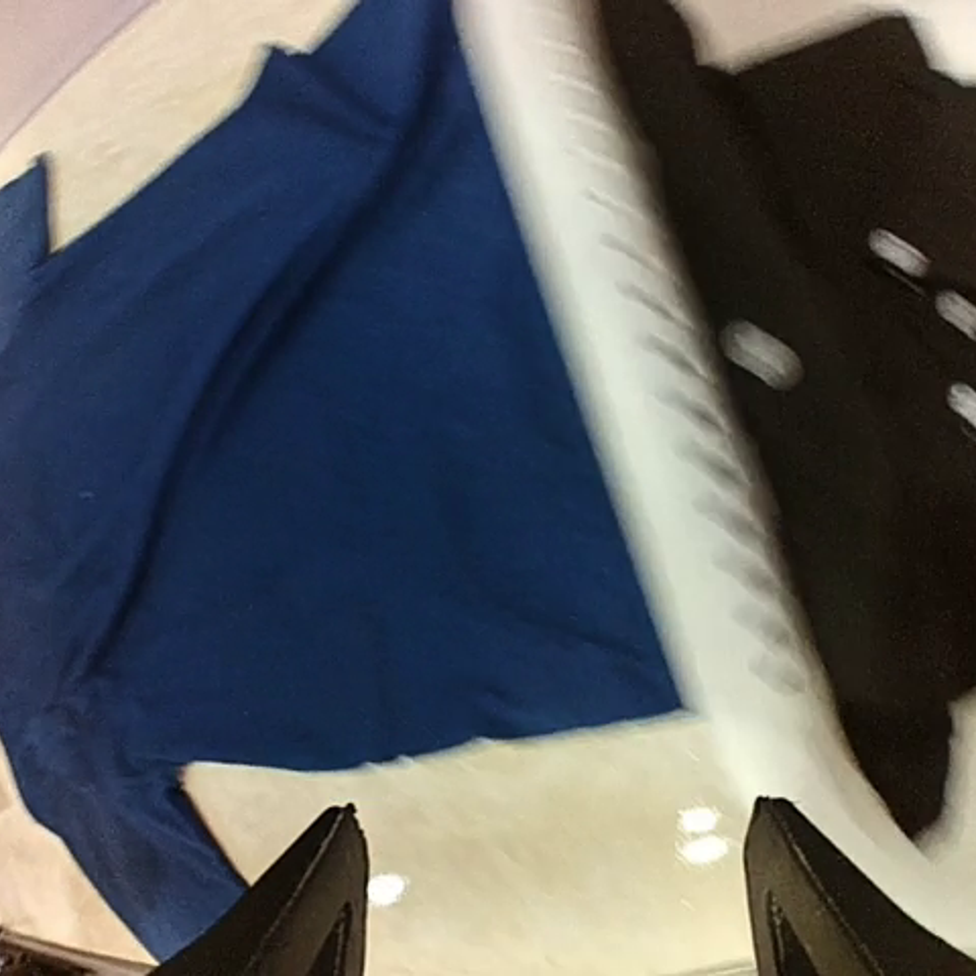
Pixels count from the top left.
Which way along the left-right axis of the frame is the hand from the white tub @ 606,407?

Left

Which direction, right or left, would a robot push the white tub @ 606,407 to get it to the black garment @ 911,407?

Right

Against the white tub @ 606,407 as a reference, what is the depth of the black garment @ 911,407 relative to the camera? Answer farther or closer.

Farther

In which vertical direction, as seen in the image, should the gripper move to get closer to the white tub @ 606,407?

Up

